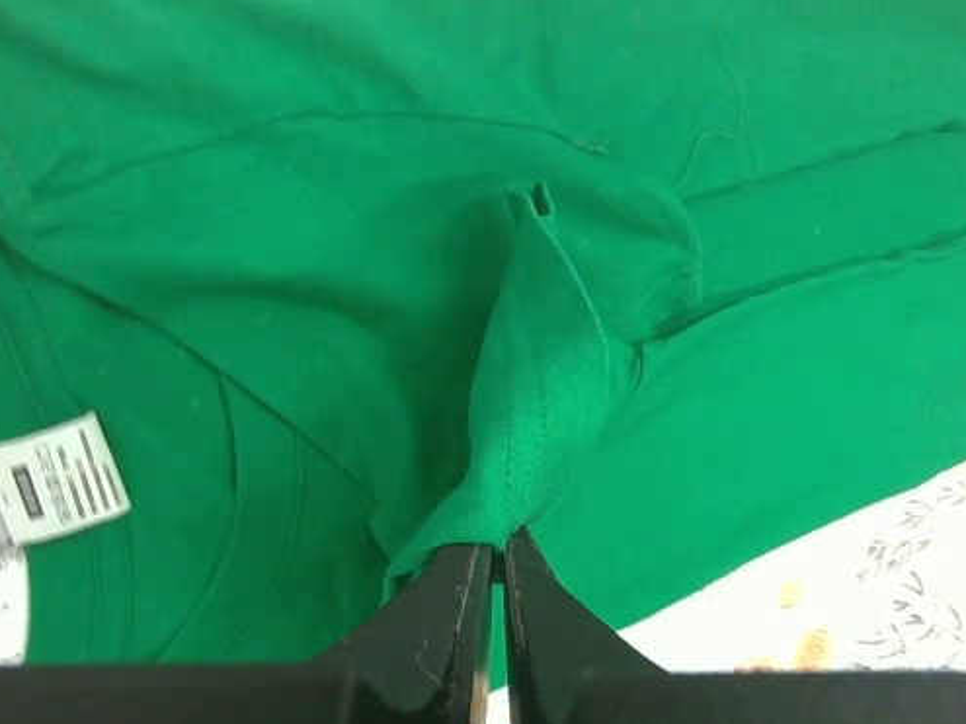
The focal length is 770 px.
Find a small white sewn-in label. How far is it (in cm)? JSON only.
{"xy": [53, 477], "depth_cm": 21.1}
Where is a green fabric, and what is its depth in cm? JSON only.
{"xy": [656, 270], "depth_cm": 29.2}
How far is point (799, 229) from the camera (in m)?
0.34
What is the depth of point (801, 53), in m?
0.33
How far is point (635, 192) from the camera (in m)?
0.28
